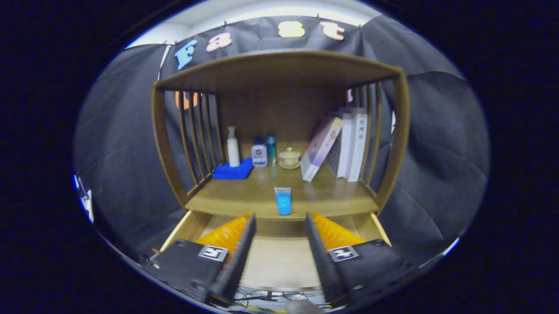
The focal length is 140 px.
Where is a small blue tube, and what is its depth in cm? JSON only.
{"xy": [283, 201], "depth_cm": 31.2}
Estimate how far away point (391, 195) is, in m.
0.695
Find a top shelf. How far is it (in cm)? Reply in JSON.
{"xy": [279, 67], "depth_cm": 26.6}
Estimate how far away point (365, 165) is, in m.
0.385
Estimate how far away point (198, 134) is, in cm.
43.1
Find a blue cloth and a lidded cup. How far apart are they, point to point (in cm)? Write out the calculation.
Blue cloth: pixel (233, 171), depth ≈ 48.6 cm
Lidded cup: pixel (289, 158), depth ≈ 51.1 cm
Difference across the image ≈ 21.1 cm
Depth difference = 51.1 - 48.6 = 2.5 cm
Distance = √(difference across the image² + depth difference²) = √(21.1² + 2.5²) = 21.2 cm
